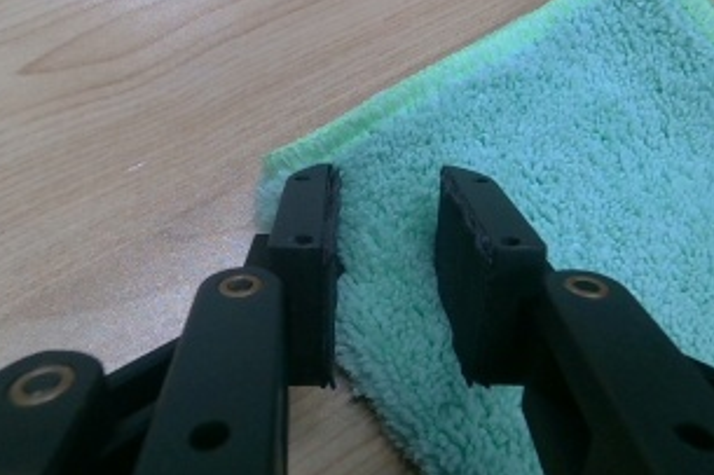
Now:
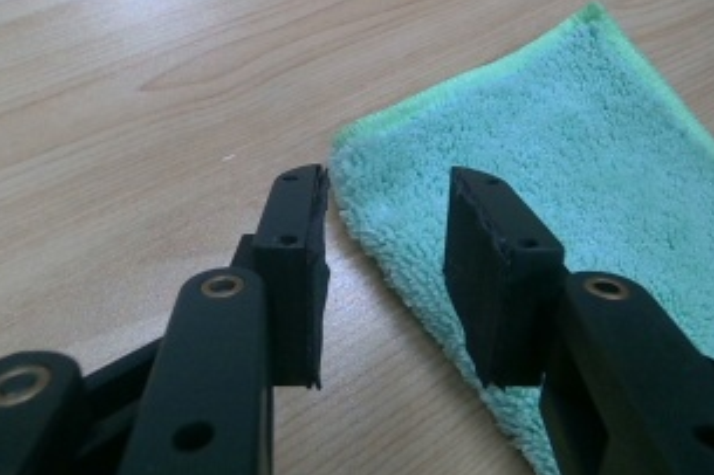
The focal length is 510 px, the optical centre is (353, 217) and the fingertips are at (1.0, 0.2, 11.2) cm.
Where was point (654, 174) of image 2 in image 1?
out of view
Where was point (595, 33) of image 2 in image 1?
out of view
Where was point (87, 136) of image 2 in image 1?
out of view
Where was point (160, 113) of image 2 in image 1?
[46, 106]
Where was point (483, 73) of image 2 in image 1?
[483, 50]
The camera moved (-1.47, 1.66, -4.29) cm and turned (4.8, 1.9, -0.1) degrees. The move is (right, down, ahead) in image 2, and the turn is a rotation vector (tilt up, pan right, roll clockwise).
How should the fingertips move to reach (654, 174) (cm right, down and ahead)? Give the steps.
In image 1: out of view, so can't triangulate
Estimated depth ≈ 17.1 cm
Right of the camera = (x - centre x) * depth / focal length = (654 - 353) * 17.1 / 510 = 10.1 cm
Down from the camera = (y - centre y) * depth / focal length = (174 - 217) * 17.1 / 510 = -1.4 cm
From the fingertips = (right, down, depth) - fingertips = (10.1, -1.4, 17.1) - (1.0, 0.2, 11.2) = (9.1, -1.6, 5.9) cm
Would the fingertips close on that exact spot? no
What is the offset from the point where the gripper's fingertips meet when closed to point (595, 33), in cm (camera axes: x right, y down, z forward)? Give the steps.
In image 1: out of view, so can't triangulate
Estimated depth ≈ 19.2 cm
Right of the camera = (x - centre x) * depth / focal length = (595 - 353) * 19.2 / 510 = 9.1 cm
Down from the camera = (y - centre y) * depth / focal length = (33 - 217) * 19.2 / 510 = -6.9 cm
From the fingertips = (right, down, depth) - fingertips = (9.1, -6.9, 19.2) - (1.0, 0.2, 11.2) = (8.1, -7.1, 8.0) cm
Would the fingertips close on that exact spot? no
